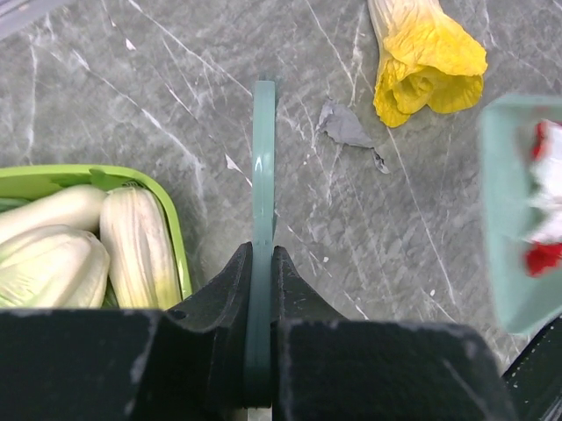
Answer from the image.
| range to point <255, 288> | 0.10 m |
| more distant: point <286, 277> or point <26, 388> | Point <286, 277> |
| point <233, 226> observed depth | 0.41 m |
| point <31, 56> z-depth | 0.40 m |
| point <352, 213> camera depth | 0.43 m |
| point <476, 316> ↔ point <31, 56> distance | 0.63 m |
